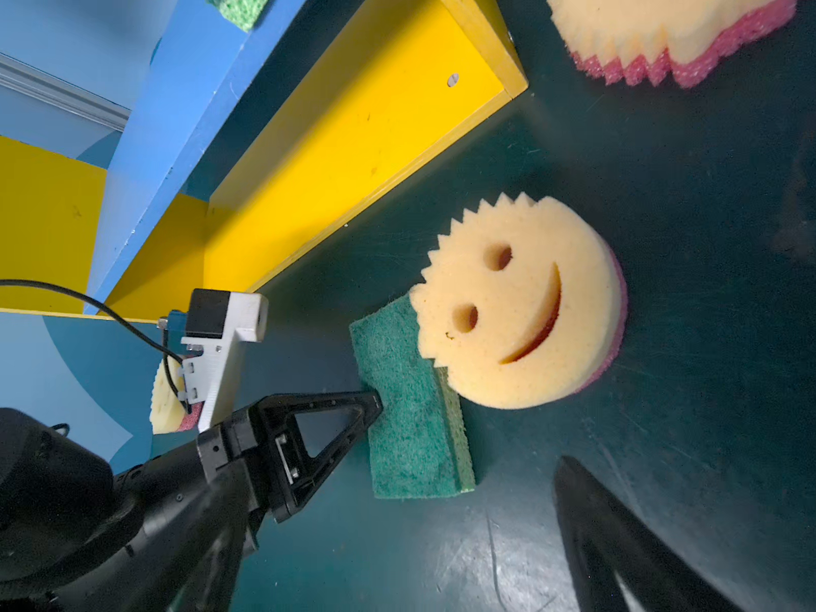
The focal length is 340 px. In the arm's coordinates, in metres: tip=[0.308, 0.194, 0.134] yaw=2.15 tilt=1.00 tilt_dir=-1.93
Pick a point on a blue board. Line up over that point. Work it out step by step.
Blue board: pixel (208, 60)
Spot straight below the gripper: (547, 429)
Error right in the image ≈ -0.124 m
Error up in the image ≈ 0.199 m
Image right, in the arm's axes = (cos(yaw), sin(yaw)) = (cos(2.15), sin(2.15)) = (-0.547, 0.837)
Image up, in the arm's axes = (-sin(yaw), cos(yaw)) = (-0.837, -0.547)
Move = error right × image right + error up × image up = -0.124 × (-0.547, 0.837) + 0.199 × (-0.837, -0.547) = (-0.099, -0.213) m
New position = tip + move = (0.308, 0.194) + (-0.099, -0.213) = (0.209, -0.019) m
Distance to move = √((-0.099)² + (-0.213)²) = 0.235 m
Lined up before moving (within 0.02 m)? 0.235 ≥ 0.02, so no
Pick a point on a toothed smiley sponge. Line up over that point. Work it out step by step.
Toothed smiley sponge: pixel (518, 300)
Spot straight below the gripper: (547, 429)
Error right in the image ≈ 0.008 m, ignoring height (the point only appears left of the landing spot because of the viewpoint)
Error up in the image ≈ 0.058 m
Image right, in the arm's axes = (cos(yaw), sin(yaw)) = (cos(2.15), sin(2.15)) = (-0.547, 0.837)
Image up, in the arm's axes = (-sin(yaw), cos(yaw)) = (-0.837, -0.547)
Move = error right × image right + error up × image up = 0.008 × (-0.547, 0.837) + 0.058 × (-0.837, -0.547) = (-0.053, -0.025) m
New position = tip + move = (0.308, 0.194) + (-0.053, -0.025) = (0.255, 0.169) m
Distance to move = √((-0.053)² + (-0.025)²) = 0.059 m
Lined up before moving (within 0.02 m)? 0.059 ≥ 0.02, so no
